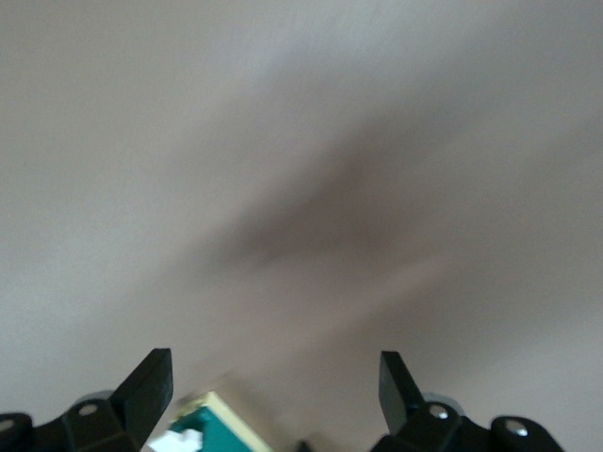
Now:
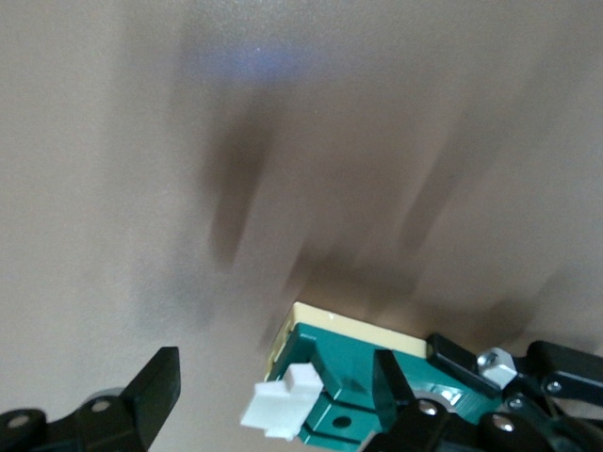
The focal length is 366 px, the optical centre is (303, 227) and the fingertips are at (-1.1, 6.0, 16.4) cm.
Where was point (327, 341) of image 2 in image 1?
[215, 426]
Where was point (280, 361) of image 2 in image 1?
[185, 418]
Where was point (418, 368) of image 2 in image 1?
out of view
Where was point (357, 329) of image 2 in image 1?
[235, 423]
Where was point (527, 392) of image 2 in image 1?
out of view
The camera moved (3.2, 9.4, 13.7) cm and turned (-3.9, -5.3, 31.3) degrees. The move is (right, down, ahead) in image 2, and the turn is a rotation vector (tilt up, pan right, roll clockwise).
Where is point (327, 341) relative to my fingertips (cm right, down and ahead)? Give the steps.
Match in image 1: (215, 426)
Lens distortion: small
Without the rotation = (215, 426) rotated by (3.9, 5.3, -31.3) degrees = (355, 402)
Parallax in y = 402 - 341 = 61 px
Pixels from centre = 402 - 227 = 175 px
Depth = (focal length × move down - pixels from centre × move ahead) / parallax = (366 × 9.4 - 175 × 13.7) / 61 = (3440.4 - 2397.5) / 61 = 1042.9 / 61 = 17.1 cm
Right of the camera = (x - centre x) × depth / focal length = (327 - 303) × 17.1 / 366 = 1.1 cm
Down from the camera = (y - centre y) × depth / focal length = (341 - 227) × 17.1 / 366 = 5.3 cm
From the fingertips = (right, down, depth) - fingertips = (1.1, 5.3, 17.1) - (-1.1, 6.0, 16.4) = (2.2, -0.7, 0.7) cm
If I closed now, would that point be between the fingertips? maybe
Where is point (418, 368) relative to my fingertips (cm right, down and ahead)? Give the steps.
Match in image 1: out of view, so can't triangulate
Depth ≈ 17.7 cm
Right of the camera = (x - centre x) × depth / focal length = (418 - 303) × 17.7 / 366 = 5.6 cm
Down from the camera = (y - centre y) × depth / focal length = (368 - 227) × 17.7 / 366 = 6.8 cm
From the fingertips = (right, down, depth) - fingertips = (5.6, 6.8, 17.7) - (-1.1, 6.0, 16.4) = (6.7, 0.8, 1.3) cm
If I closed now, would that point be between the fingertips? no
